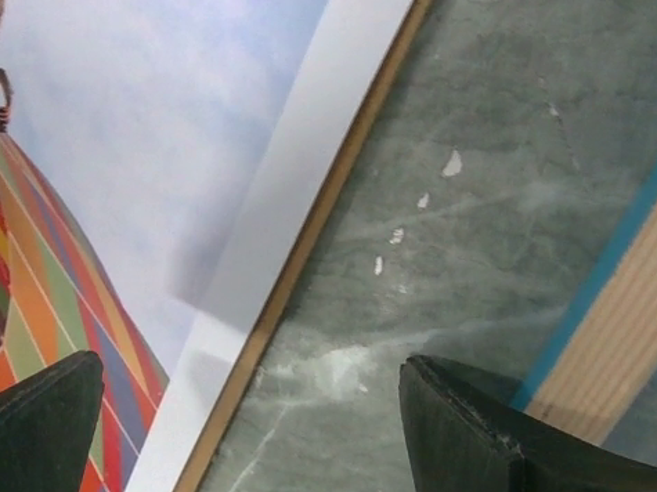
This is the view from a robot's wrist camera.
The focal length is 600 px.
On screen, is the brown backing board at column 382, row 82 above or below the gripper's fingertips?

above

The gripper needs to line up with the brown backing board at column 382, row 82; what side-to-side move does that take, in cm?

3.0 centimeters to the right

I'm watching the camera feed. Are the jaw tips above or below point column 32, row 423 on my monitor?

above

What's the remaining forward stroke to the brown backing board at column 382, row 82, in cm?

3.8 centimeters

